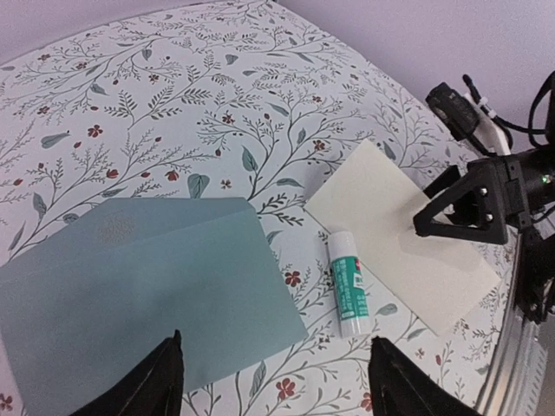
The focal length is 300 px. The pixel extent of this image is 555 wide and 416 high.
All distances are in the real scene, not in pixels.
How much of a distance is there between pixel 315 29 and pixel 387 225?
0.47m

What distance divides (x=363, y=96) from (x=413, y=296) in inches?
12.25

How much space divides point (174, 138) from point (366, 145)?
18.1cm

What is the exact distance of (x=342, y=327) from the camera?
8.40 inches

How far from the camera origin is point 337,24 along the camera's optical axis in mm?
573

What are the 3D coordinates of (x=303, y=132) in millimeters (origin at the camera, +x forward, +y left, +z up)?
(335, -34, 84)

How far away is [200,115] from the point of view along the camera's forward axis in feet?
0.99

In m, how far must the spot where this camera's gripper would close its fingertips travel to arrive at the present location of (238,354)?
0.11

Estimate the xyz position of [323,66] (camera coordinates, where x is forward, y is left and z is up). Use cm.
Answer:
(44.3, -8.0, 22.5)

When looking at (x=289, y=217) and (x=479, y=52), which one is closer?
(x=289, y=217)

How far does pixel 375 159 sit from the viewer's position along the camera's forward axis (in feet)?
0.80

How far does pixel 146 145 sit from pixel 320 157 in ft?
0.60

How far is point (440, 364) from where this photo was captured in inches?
8.87

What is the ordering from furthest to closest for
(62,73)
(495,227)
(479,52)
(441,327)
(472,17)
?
(479,52), (472,17), (62,73), (441,327), (495,227)

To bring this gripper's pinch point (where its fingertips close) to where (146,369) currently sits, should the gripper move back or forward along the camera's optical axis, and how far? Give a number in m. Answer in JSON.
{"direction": "back", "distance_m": 0.024}

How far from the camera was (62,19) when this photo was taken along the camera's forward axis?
31.3 cm

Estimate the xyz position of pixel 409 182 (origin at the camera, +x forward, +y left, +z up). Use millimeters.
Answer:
(234, -115, 19)

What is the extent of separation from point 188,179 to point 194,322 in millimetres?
125

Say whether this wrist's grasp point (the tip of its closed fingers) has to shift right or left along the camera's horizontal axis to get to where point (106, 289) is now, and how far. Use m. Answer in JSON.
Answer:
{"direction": "left", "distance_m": 0.119}

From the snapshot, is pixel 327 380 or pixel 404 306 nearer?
pixel 327 380

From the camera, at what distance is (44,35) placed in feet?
1.00

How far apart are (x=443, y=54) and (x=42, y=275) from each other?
2.210ft

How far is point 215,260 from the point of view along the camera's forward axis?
213 mm

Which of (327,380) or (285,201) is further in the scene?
(285,201)

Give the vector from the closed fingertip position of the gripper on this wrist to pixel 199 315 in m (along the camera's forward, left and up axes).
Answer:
(0.103, 0.055, -0.028)

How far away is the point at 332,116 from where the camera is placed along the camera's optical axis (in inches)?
14.52

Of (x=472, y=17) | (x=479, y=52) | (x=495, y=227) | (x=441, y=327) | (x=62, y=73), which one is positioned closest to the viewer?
(x=495, y=227)
